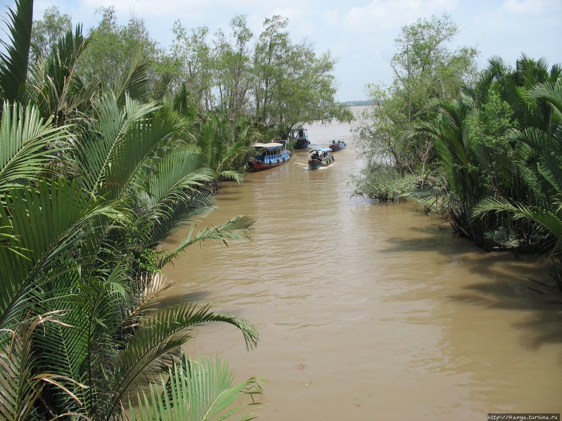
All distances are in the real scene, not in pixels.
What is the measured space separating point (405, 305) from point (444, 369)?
2.08m

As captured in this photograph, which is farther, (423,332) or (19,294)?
(423,332)

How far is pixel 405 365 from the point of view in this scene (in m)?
5.90

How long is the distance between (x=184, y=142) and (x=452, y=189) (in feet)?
20.7

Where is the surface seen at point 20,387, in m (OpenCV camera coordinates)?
(-1.48, 1.00, 2.67)

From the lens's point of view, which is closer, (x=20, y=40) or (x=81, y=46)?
(x=20, y=40)

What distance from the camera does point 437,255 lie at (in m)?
10.4

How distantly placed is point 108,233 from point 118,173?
129cm

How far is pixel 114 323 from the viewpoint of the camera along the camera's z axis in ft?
16.2

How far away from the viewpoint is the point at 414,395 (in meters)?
5.24

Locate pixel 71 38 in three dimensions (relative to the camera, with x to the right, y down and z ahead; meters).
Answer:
(-2.39, -1.96, 5.35)

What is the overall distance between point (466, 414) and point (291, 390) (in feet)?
6.23

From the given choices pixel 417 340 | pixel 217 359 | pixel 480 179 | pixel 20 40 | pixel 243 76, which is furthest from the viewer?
pixel 243 76

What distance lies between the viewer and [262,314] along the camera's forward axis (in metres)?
7.67

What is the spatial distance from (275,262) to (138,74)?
5.31 meters

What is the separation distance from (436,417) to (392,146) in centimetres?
1420

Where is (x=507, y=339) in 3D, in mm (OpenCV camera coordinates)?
(3112, 1769, 6441)

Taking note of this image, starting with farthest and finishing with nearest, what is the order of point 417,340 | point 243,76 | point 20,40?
point 243,76 > point 417,340 > point 20,40

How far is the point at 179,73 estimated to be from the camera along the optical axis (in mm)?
27375

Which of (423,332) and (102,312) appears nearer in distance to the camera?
(102,312)

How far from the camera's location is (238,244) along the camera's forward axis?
40.1 feet

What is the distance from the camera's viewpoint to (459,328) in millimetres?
6871

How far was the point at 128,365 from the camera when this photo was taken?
12.6ft
